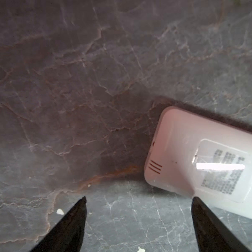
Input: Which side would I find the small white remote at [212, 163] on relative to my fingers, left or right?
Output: right
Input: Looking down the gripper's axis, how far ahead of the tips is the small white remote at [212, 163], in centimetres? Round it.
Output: about 1 centimetre
